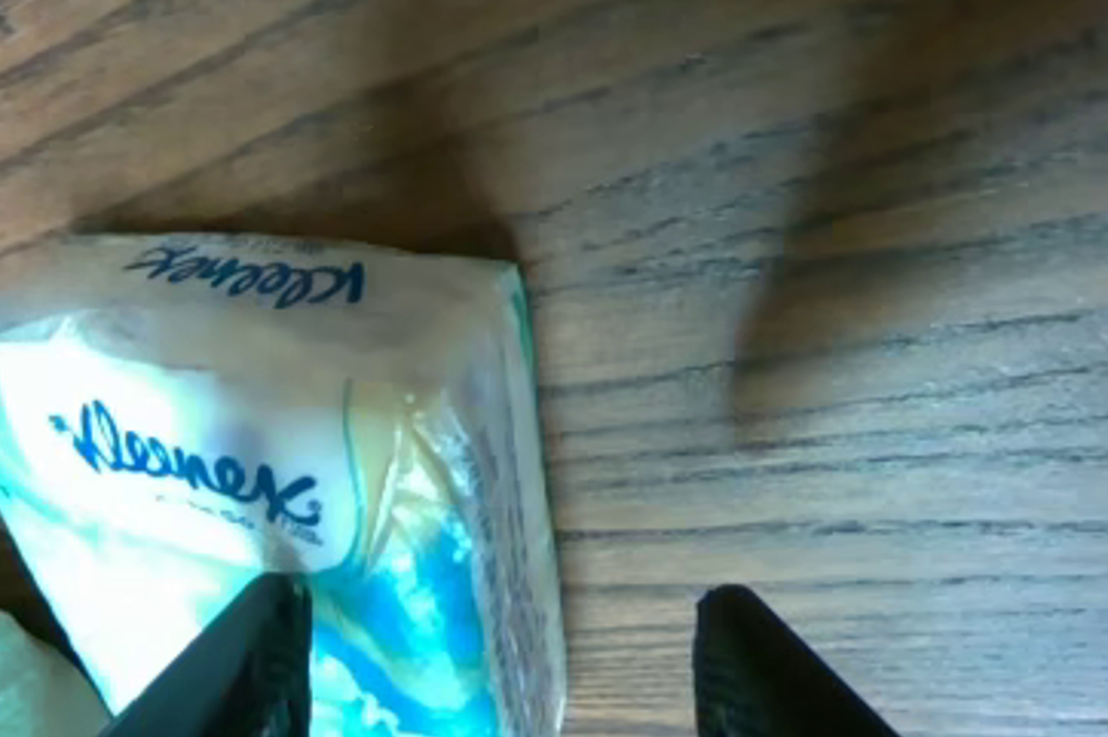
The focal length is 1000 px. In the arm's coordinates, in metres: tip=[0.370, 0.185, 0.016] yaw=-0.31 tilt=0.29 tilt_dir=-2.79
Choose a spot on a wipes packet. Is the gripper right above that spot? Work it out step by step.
Wipes packet: at (237, 405)
Going straight down, the gripper lands at: (537, 597)
Gap right in the picture ~ -0.027 m
Gap up in the picture ~ 0.024 m
Picture right, in the arm's axes = (cos(yaw), sin(yaw)) = (cos(-0.31), sin(-0.31)) = (0.952, -0.305)
Picture up, in the arm's axes = (-sin(yaw), cos(yaw)) = (0.305, 0.952)
Move = gap right * picture right + gap up * picture up = -0.027 * (0.952, -0.305) + 0.024 * (0.305, 0.952) = (-0.018, 0.031) m
Goal = tip + move = (0.370, 0.185) + (-0.018, 0.031) = (0.352, 0.216) m
Length of the move = sqrt((-0.018)**2 + 0.031**2) = 0.036 m
Lined up (within 0.02 m)? 0.036 >= 0.02, so no
